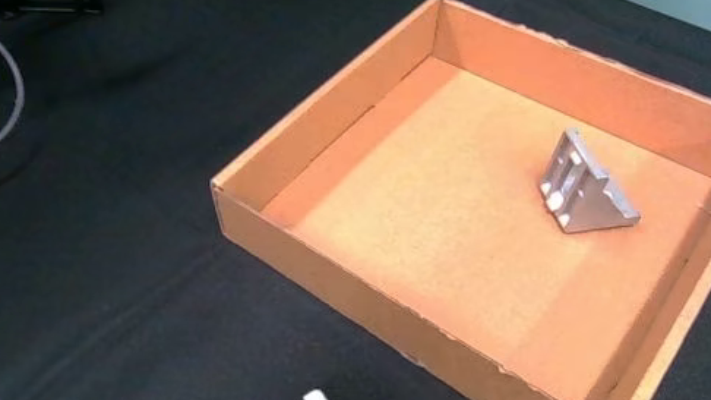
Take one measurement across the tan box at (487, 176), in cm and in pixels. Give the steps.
Real size ≈ 20.3 cm
Opposite edges: (337, 76), (695, 314)
Size in the image = sqrt((695 - 337)^2 + (314 - 76)^2) = 430 px
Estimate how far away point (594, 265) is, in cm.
28.4
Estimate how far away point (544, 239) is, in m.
0.29
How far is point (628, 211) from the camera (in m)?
0.29
